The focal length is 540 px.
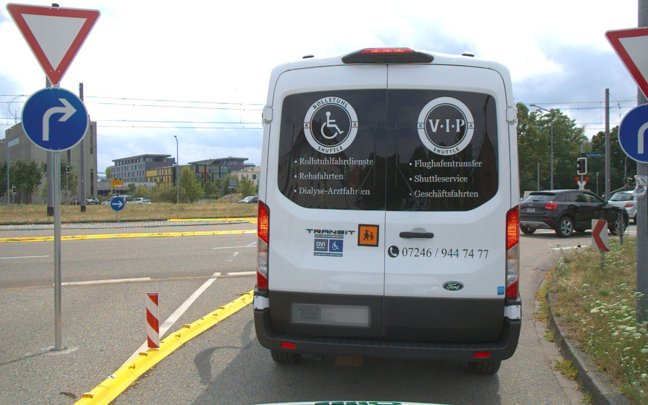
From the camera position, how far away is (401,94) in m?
3.78

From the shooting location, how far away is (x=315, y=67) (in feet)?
13.2

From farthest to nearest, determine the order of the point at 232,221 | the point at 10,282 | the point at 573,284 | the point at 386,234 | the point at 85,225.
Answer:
1. the point at 232,221
2. the point at 85,225
3. the point at 10,282
4. the point at 573,284
5. the point at 386,234

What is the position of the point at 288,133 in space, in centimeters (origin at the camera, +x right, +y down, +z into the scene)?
(-30, -46, 401)

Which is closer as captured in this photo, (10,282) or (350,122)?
(350,122)

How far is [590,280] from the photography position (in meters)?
8.11

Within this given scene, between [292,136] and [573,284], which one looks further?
[573,284]

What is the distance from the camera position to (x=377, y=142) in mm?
3832

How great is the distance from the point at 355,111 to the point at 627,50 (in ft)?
11.6

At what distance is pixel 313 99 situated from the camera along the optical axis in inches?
161

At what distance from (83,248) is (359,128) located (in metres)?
12.5

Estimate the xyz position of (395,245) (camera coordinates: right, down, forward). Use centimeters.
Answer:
(47, 31, 383)

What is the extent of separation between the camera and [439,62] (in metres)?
3.88

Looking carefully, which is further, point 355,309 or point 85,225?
point 85,225

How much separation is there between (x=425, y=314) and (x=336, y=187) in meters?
1.04

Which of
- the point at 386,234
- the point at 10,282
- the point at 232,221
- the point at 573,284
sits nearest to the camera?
the point at 386,234

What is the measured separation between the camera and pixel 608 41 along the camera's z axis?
579 centimetres

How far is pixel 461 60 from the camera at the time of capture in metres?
3.90

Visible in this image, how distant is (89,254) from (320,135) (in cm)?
1106

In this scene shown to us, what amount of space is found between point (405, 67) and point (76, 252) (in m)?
11.9

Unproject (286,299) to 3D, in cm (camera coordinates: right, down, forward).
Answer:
(-30, 69, 389)

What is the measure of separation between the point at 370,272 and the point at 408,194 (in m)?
0.59

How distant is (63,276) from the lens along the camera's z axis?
33.0ft
